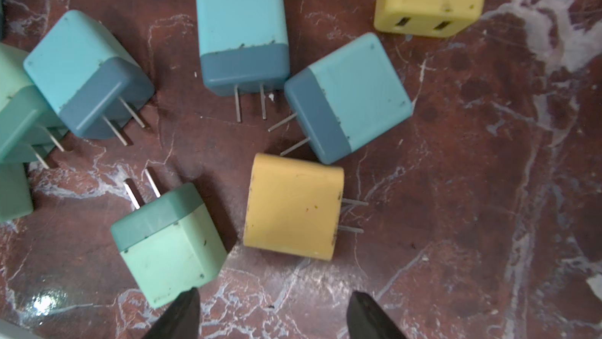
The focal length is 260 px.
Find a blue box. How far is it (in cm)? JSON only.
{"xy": [81, 68], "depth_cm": 12.2}
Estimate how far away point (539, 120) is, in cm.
13.0
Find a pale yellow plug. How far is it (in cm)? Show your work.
Pixel: (296, 190)
Edge pixels: (286, 252), (301, 160)
Span in pixels = √((301 − 286)² + (252 − 160)²) = 93 px
Actual span ≈ 4.1 cm
Depth = focal length × actual span / span in pixels = 260 × 4.1 / 93 = 11.5 cm
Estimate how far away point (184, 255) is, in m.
0.122
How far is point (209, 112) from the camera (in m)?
0.145
